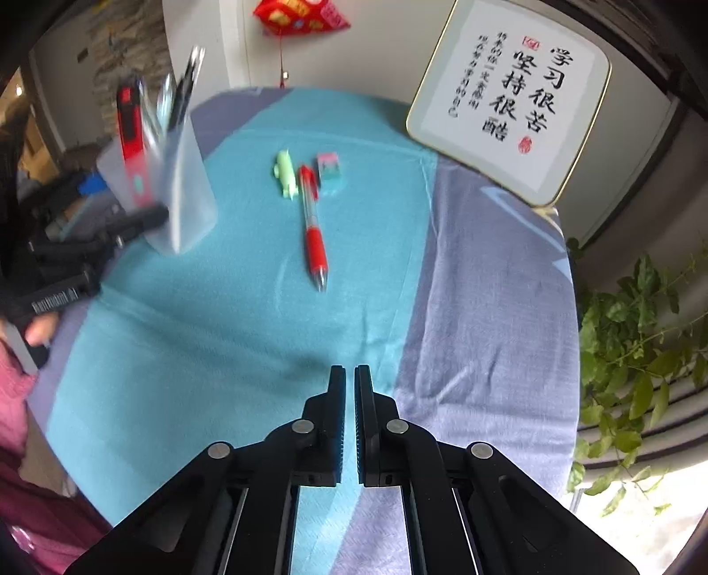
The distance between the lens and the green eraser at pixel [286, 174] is 21.6 centimeters.
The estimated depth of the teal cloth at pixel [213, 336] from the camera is 15.4 centimeters.
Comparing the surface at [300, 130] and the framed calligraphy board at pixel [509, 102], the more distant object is the surface at [300, 130].
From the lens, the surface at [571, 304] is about 18.1 centimeters away.
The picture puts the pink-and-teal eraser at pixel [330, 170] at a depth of 22.2 centimeters.
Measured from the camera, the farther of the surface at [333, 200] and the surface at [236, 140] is the surface at [236, 140].
